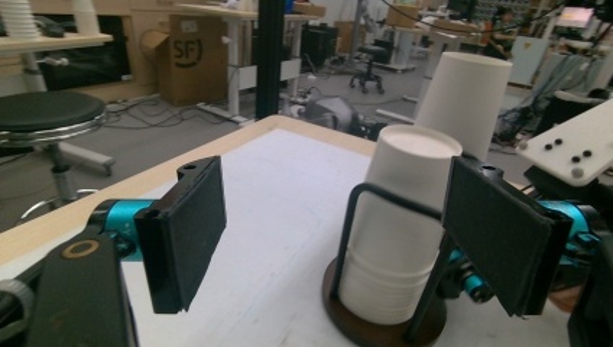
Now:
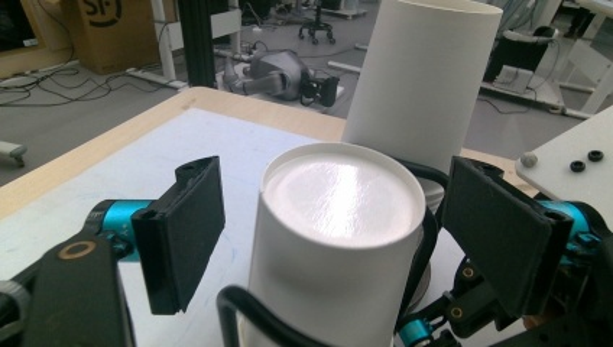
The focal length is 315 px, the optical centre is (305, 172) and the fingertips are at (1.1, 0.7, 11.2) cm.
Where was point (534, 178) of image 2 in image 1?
[526, 155]
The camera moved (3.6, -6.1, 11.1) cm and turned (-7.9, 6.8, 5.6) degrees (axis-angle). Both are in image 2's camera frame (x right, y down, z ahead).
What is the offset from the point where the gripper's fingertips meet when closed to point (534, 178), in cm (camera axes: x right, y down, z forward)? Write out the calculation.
Same point in image 1: (526, 155)
Lens distortion: small
With the camera's turn undone = (526, 155) rotated by (7.9, -6.8, -5.6) degrees = (474, 95)
Shift in y = 95 - 178 = -83 px
Pixels from centre = 95 - 172 = -77 px
Depth = (focal length * move down - pixels from centre * move ahead) / shift = (315 * (-6.1) - (-77) * 11.1) / (-83) = (-1921.5 - (-854.7)) / (-83) = -1066.8 / (-83) = 12.9 cm
Right of the camera = (x - centre x) * depth / focal length = (534 - 305) * 12.9 / 315 = 9.4 cm
Down from the camera = (y - centre y) * depth / focal length = (178 - 172) * 12.9 / 315 = 0.2 cm
From the fingertips = (right, down, depth) - fingertips = (9.4, 0.2, 12.9) - (1.1, 0.7, 11.2) = (8.3, -0.5, 1.7) cm
Would the fingertips close on that exact spot? no
